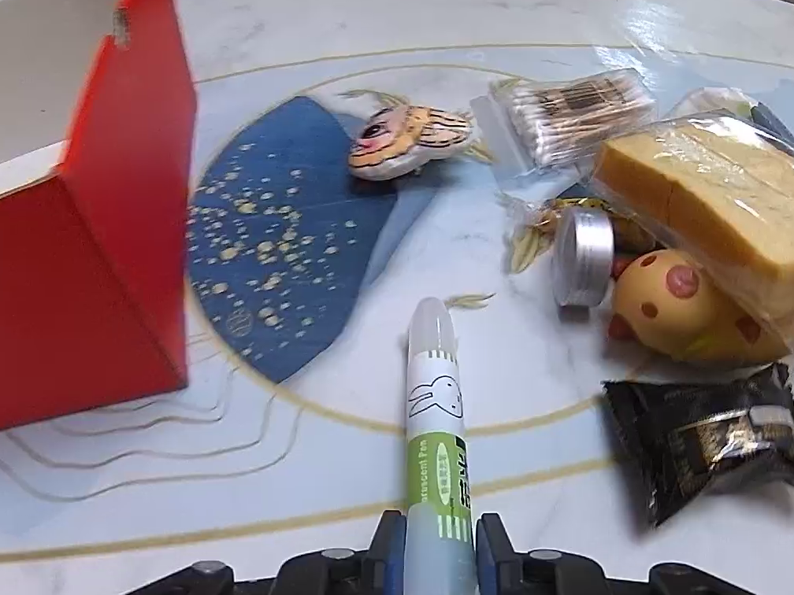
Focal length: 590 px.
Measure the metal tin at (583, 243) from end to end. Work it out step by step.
True size ≈ 3.8 cm
Endpoints: (580, 306), (585, 208)
Apparent size = √((585 - 580)² + (306 - 208)²) = 98 px
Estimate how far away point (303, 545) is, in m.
0.185
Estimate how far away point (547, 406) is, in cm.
21.4
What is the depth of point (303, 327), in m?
0.227
